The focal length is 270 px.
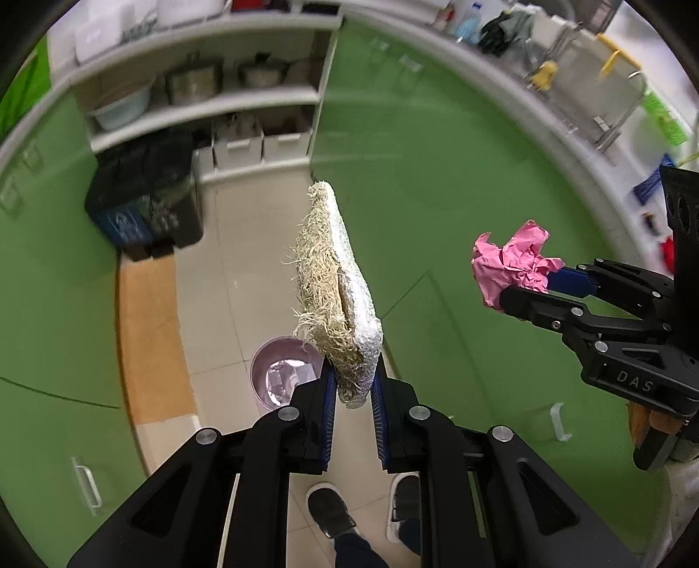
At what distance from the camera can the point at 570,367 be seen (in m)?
0.282

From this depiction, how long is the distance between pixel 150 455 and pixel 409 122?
118.9 cm

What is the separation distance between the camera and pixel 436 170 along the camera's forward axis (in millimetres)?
452

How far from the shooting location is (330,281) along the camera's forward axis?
0.292 feet

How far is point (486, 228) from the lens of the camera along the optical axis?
1.265 ft

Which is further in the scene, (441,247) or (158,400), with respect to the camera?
(158,400)

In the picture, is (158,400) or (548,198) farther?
(158,400)

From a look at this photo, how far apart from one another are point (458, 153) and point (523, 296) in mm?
363

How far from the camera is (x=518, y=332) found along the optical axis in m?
0.375

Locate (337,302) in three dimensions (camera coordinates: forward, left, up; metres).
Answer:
(0.085, 0.005, -0.002)

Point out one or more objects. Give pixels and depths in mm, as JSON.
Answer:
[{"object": "tiled floor", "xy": [245, 245], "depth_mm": 967}, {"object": "crumpled pink paper", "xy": [511, 262], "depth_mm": 139}, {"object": "dark bin", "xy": [145, 197], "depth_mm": 592}, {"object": "scrubbing sponge", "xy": [333, 292], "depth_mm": 87}, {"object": "small pink bin", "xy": [278, 375], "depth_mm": 761}]

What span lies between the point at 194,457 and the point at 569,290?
207mm

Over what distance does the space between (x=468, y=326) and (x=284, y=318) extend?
60.3cm

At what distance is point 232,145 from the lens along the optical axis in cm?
87.5

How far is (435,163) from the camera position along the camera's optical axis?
444 millimetres

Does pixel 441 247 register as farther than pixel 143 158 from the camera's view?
No

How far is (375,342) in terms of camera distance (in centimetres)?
7.8

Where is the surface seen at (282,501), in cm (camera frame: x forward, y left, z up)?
(4.5, 1.5, -4.6)
